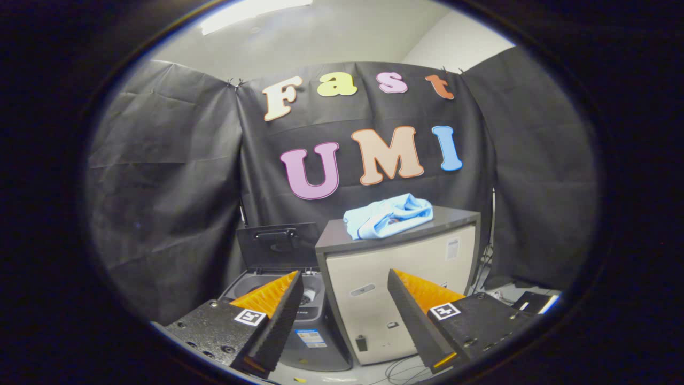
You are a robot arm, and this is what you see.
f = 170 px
measured depth of the pale cabinet seen at <372, 311> - 33 cm
the pale cabinet seen at <372, 311> to the washing machine seen at <310, 321> straight line - 16 cm
the clothes seen at <388, 216>–the spot at <265, 317> distance - 31 cm
3D dist the spot at <420, 321> to the spot at <411, 105> - 104 cm
the spot at <420, 321> camera range - 6 cm
greater camera distance (the spot at <411, 105>, the clothes seen at <388, 216>) - the spot at <411, 105>
